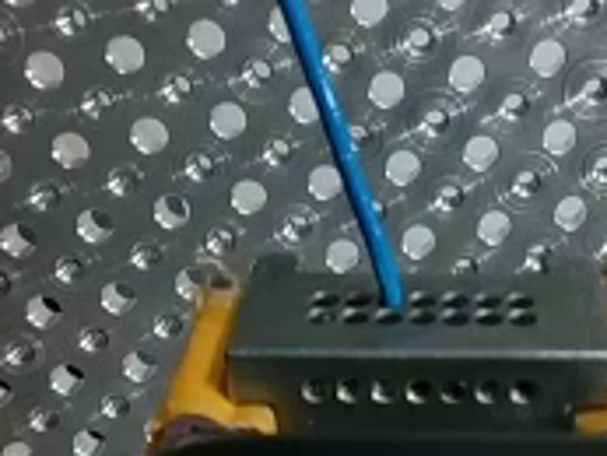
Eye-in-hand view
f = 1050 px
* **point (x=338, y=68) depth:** 26.0cm
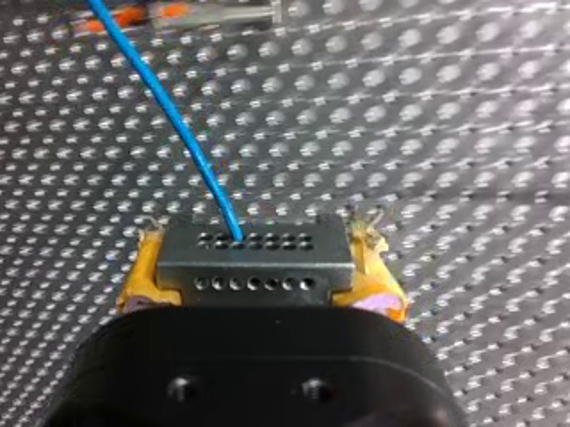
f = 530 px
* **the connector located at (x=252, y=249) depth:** 12.2cm
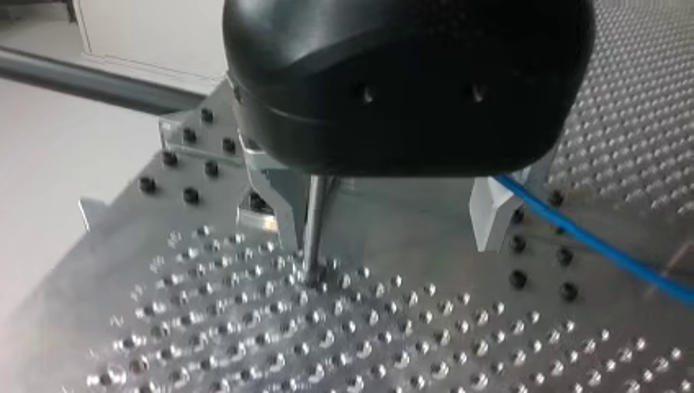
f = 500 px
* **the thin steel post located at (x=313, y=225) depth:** 25.9cm
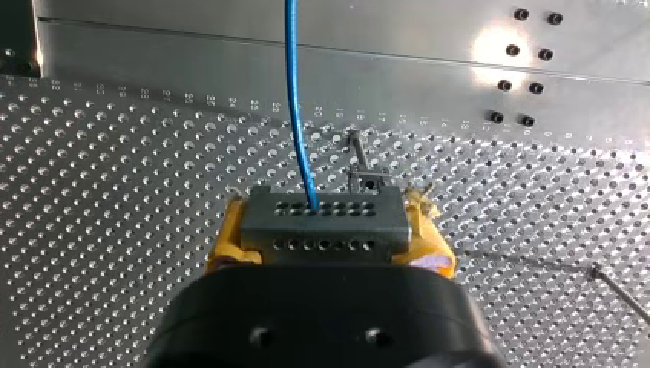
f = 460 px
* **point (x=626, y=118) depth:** 43.7cm
